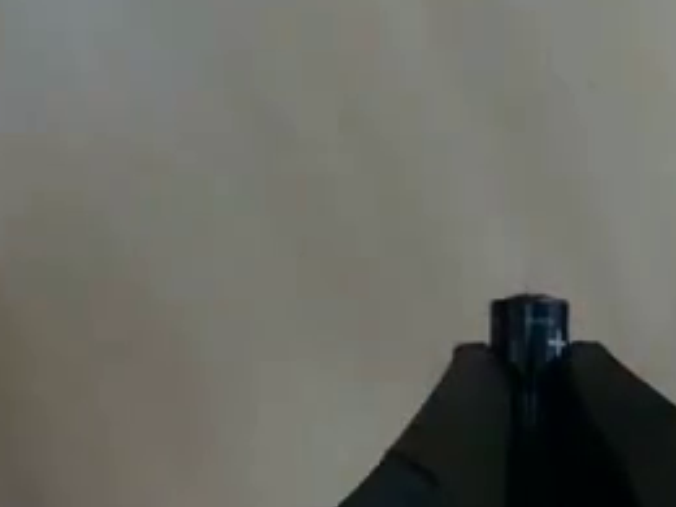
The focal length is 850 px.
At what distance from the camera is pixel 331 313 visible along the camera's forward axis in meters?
0.175

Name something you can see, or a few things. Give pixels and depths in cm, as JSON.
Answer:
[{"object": "small dark battery", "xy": [526, 328], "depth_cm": 9.2}]

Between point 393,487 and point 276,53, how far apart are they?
11.8cm

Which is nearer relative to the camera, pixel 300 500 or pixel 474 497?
pixel 474 497

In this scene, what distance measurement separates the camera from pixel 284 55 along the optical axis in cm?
17.0

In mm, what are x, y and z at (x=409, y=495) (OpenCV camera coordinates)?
(6, 19, 67)

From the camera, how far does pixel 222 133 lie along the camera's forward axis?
0.169 m

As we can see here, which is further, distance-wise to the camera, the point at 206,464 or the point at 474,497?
the point at 206,464

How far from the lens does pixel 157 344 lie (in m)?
0.170

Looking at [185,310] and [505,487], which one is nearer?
[505,487]

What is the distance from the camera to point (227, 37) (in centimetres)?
16.8

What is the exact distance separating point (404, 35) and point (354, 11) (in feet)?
0.037

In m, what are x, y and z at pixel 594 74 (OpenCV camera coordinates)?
(0.057, -0.039, 0.181)

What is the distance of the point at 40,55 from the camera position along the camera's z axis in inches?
6.42

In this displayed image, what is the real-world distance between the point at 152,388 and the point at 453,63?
0.090 m

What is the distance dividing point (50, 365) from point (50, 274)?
1.7 centimetres

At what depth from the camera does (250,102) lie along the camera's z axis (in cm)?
17.0

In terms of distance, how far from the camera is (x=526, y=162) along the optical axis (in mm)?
180
